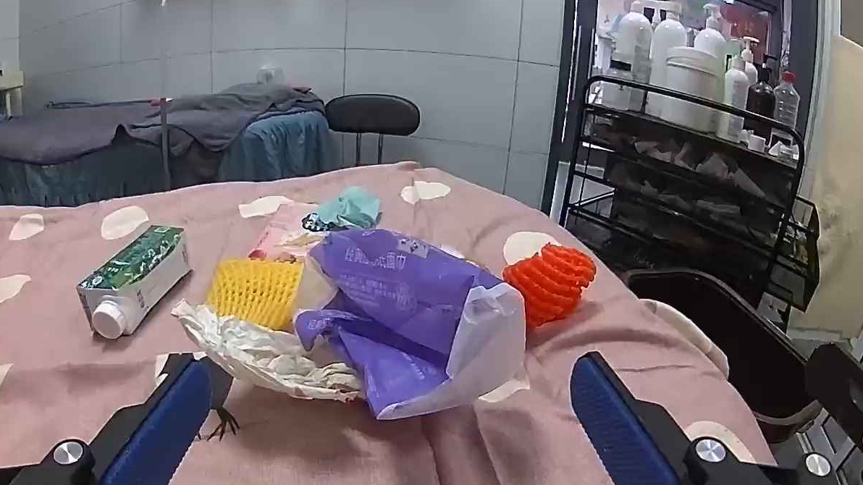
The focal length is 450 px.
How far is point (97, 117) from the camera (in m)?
1.332
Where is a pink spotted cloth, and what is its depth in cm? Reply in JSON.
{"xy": [509, 483], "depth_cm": 18.3}
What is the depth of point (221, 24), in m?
1.542
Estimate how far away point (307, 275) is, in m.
0.294
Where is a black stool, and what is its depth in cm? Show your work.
Pixel: (356, 114)
Endpoints: (335, 131), (419, 124)
Apparent size = √((419 - 335)² + (131 - 124)²) = 84 px
Actual size ≈ 27.9 cm
Depth = focal length × actual size / apparent size = 450 × 27.9 / 84 = 149.5 cm
